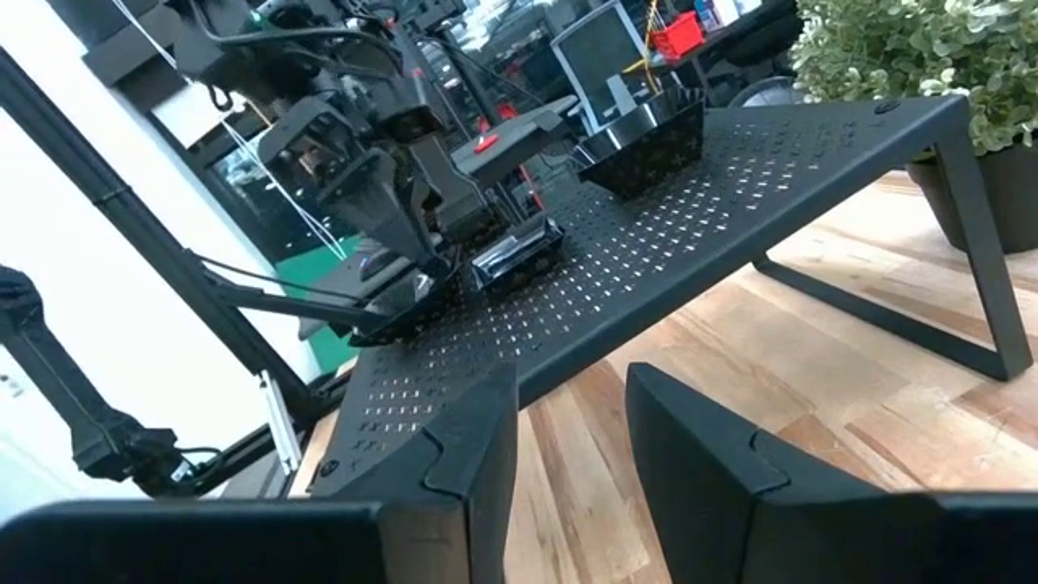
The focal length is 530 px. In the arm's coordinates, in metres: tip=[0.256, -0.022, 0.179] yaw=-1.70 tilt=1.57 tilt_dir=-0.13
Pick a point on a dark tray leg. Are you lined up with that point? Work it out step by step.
Dark tray leg: at (1003, 362)
Spot straight below the gripper: below the picture
Offset right in the picture ≈ 0.155 m
Offset up in the picture ≈ 0.137 m
Picture right, in the arm's axes = (cos(yaw), sin(yaw)) = (cos(-1.70), sin(-1.70)) = (-0.129, -0.992)
Picture up, in the arm's axes = (-sin(yaw), cos(yaw)) = (0.992, -0.129)
Move = offset right × picture right + offset up × picture up = 0.155 × (-0.129, -0.992) + 0.137 × (0.992, -0.129) = (0.116, -0.171) m
Goal = tip + move = (0.256, -0.022) + (0.116, -0.171) = (0.372, -0.193) m
Distance to move = √(0.116² + (-0.171)²) = 0.207 m
Lined up (within 0.02 m)? 0.207 ≥ 0.02, so no
